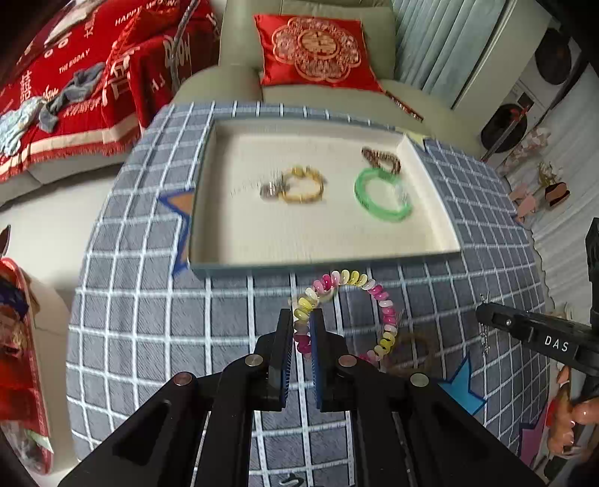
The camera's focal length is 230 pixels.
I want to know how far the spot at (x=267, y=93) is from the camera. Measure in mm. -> 548
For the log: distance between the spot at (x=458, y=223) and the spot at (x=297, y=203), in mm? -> 245
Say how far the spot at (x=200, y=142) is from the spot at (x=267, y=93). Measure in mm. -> 421
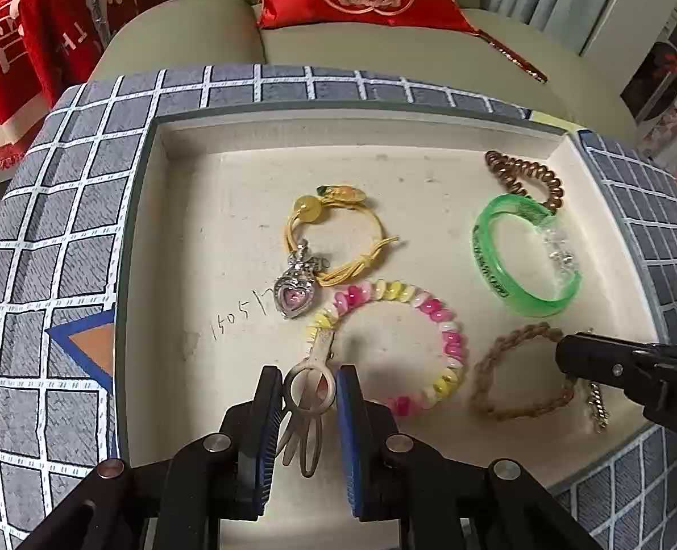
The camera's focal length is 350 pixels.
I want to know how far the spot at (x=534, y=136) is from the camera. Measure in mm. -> 215
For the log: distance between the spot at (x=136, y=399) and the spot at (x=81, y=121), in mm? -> 220
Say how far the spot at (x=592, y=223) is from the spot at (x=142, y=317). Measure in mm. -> 285
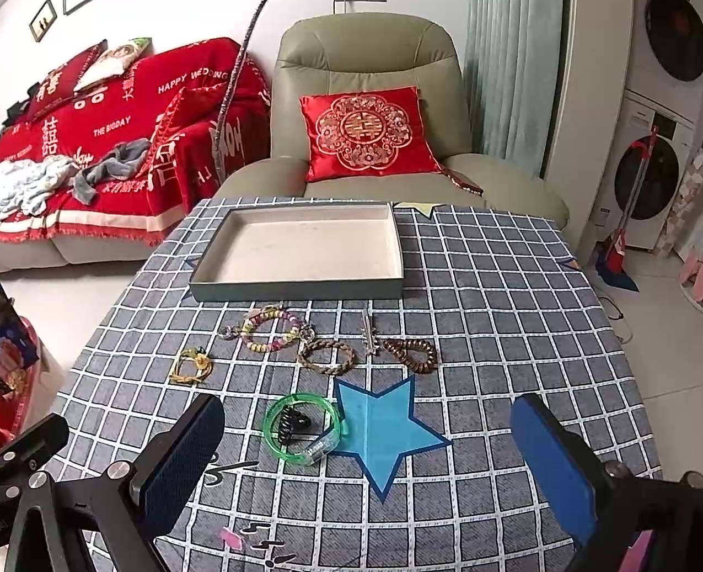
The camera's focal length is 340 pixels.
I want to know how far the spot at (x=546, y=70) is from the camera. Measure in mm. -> 896
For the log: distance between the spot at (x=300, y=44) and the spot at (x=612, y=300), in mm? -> 1792
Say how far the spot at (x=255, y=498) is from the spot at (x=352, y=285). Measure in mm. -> 271
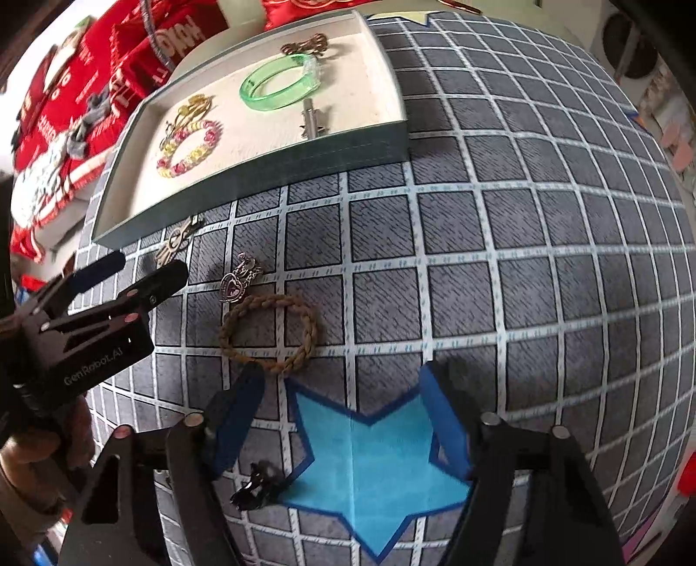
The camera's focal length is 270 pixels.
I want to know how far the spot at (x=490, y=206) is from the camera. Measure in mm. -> 129
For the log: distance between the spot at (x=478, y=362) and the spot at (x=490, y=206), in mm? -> 86
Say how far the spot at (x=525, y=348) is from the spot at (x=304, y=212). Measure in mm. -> 146
